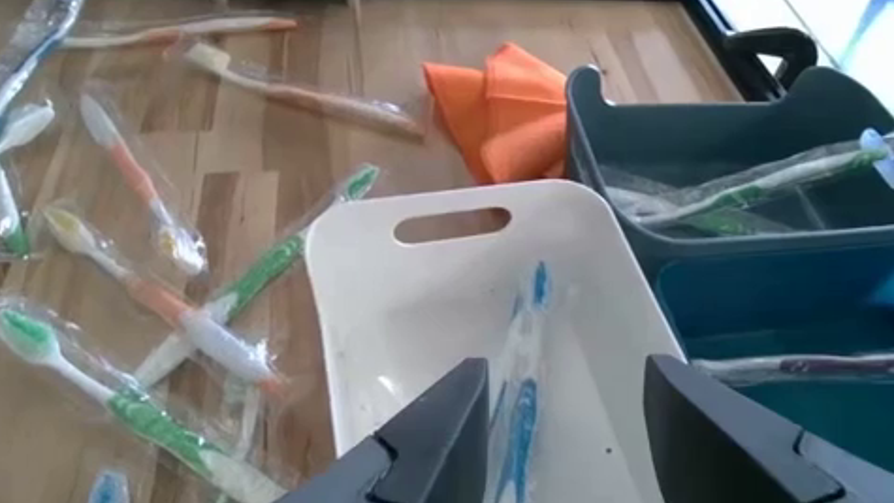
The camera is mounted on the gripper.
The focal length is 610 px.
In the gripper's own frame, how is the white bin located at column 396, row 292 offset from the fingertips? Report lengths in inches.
In the end effector's own frame, reaching the white bin located at column 396, row 292 takes a move of 2.9 inches to the left, 2.5 inches down and 7.7 inches forward.
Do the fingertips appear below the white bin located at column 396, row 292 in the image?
Yes.
